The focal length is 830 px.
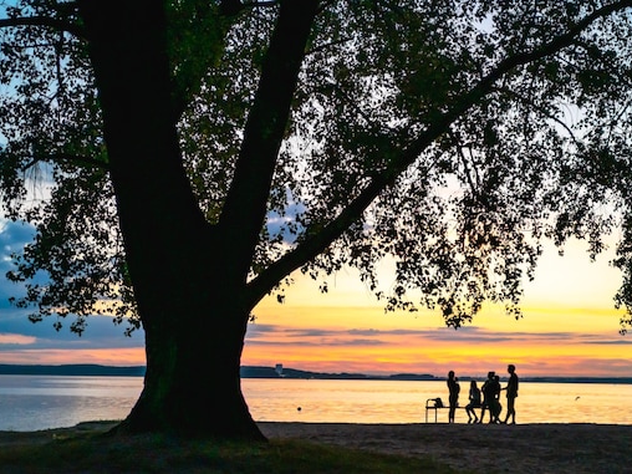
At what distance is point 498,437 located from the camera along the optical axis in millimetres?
22611

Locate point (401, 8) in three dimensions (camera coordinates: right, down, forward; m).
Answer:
(1.94, -5.22, 18.97)

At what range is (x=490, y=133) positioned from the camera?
717 inches

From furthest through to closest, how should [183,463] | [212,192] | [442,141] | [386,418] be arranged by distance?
[386,418]
[212,192]
[442,141]
[183,463]

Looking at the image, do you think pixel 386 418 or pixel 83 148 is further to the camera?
pixel 386 418

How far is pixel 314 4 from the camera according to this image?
655 inches

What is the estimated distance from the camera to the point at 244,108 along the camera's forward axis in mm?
18900

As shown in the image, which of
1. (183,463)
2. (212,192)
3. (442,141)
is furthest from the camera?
(212,192)

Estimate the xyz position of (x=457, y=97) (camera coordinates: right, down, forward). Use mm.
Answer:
(3012, -2973, 17699)

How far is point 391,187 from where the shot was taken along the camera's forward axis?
1899 cm

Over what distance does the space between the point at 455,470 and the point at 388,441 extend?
18.5ft

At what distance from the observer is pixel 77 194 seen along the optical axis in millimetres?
22513

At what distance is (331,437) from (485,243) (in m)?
7.02

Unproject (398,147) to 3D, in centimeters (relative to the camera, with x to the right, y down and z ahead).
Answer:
(171, -185, 1718)

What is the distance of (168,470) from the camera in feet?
42.8

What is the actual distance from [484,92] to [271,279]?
5.91 metres

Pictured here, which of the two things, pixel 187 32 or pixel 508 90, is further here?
pixel 508 90

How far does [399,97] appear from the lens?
18.2 meters

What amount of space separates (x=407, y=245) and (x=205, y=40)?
7.30 m

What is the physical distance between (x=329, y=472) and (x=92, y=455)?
3.88m

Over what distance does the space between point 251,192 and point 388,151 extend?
9.43 ft

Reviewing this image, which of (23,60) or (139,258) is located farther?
(23,60)

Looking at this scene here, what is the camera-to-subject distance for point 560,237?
20856mm
